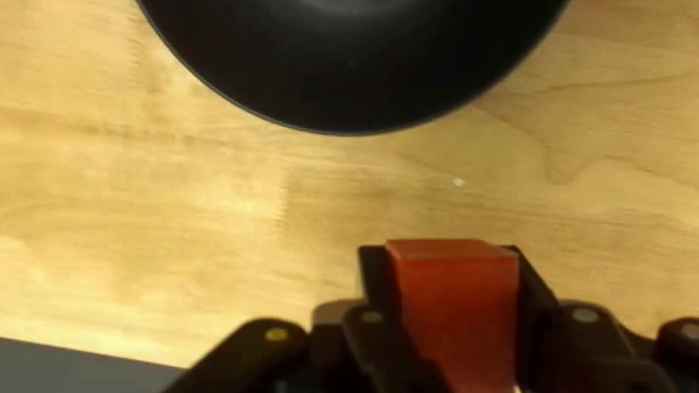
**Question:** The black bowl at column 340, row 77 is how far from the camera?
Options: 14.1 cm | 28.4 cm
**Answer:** 28.4 cm

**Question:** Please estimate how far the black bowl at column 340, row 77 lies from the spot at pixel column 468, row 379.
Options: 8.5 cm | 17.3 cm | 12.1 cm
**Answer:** 17.3 cm

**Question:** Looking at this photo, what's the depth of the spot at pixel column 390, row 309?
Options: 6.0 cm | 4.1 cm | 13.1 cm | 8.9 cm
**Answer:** 13.1 cm

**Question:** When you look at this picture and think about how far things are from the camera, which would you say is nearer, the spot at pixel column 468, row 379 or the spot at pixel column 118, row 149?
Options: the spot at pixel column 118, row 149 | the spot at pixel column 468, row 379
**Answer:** the spot at pixel column 468, row 379

